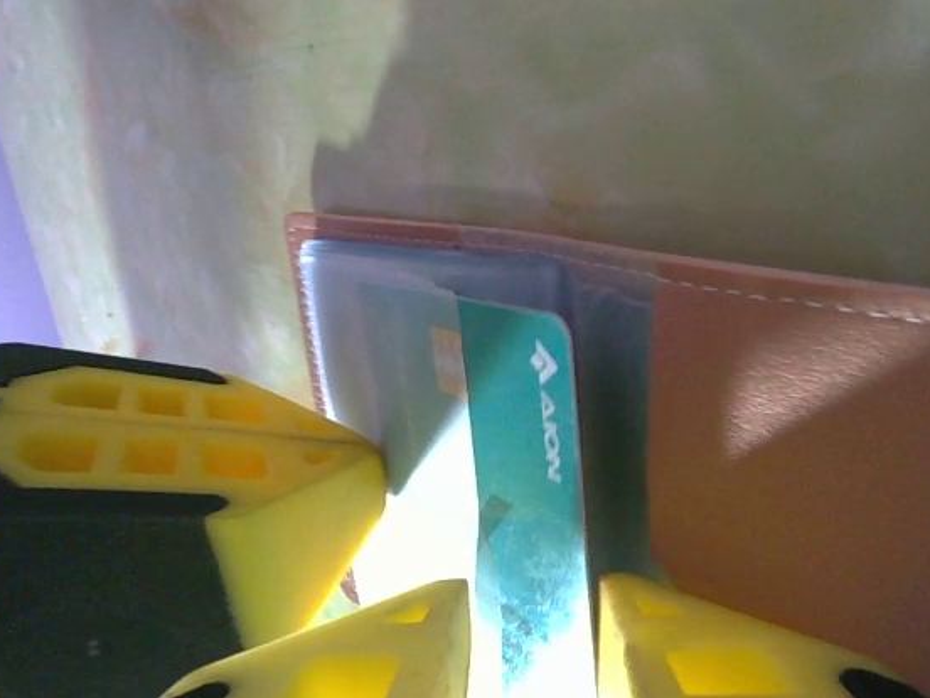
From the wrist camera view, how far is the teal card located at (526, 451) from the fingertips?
about 0.022 m

